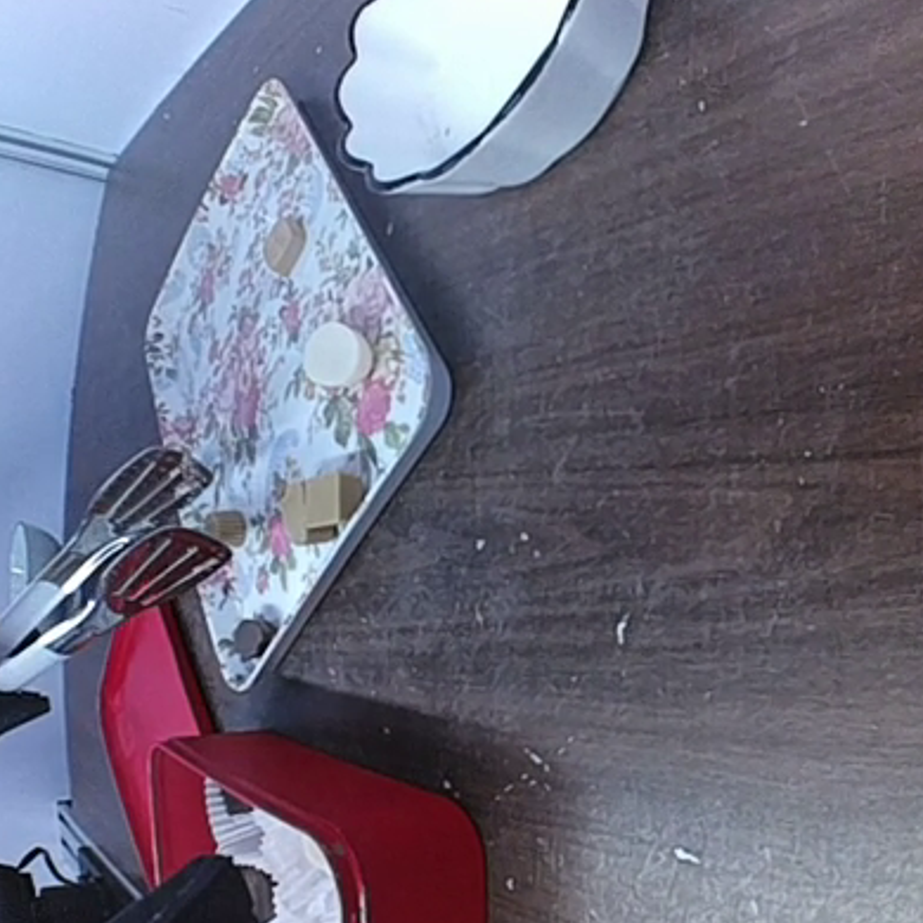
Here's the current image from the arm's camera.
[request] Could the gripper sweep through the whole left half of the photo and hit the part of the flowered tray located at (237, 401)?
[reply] yes
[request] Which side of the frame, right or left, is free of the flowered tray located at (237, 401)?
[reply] right
